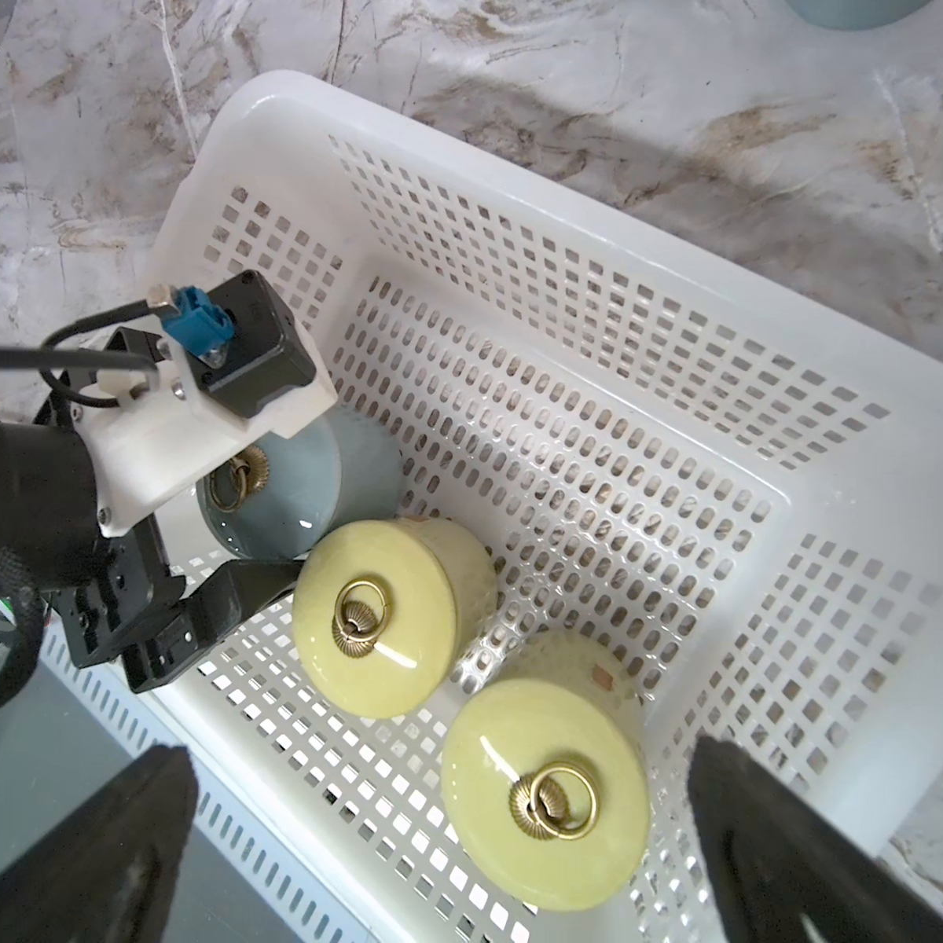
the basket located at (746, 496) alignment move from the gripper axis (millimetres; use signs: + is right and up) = [148, -40]
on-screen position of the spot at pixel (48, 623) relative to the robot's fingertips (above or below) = above
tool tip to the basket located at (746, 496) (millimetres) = 227
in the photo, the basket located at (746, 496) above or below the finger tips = above
